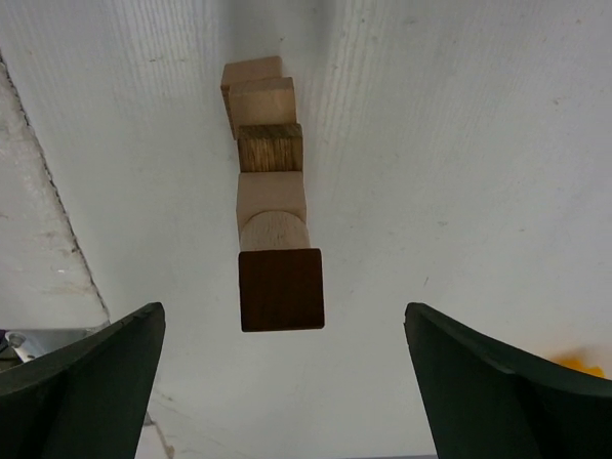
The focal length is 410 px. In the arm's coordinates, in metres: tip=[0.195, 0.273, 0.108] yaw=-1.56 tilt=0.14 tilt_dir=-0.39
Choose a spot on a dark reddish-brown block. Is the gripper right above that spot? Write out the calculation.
Dark reddish-brown block: at (281, 289)
Spot straight below the gripper: (288, 300)
Offset right in the image ~ -0.002 m
Offset up in the image ~ 0.006 m
Image right, in the arm's axes = (cos(yaw), sin(yaw)) = (cos(-1.56), sin(-1.56)) = (0.011, -1.000)
Image up, in the arm's axes = (-sin(yaw), cos(yaw)) = (1.000, 0.011)
Move = offset right * image right + offset up * image up = -0.002 * (0.011, -1.000) + 0.006 * (1.000, 0.011) = (0.006, 0.002) m
Target = tip + move = (0.195, 0.273) + (0.006, 0.002) = (0.201, 0.275) m
Length of the move = sqrt(0.006**2 + 0.002**2) = 0.006 m
Lined up (within 0.02 m)? 0.006 < 0.02, so yes
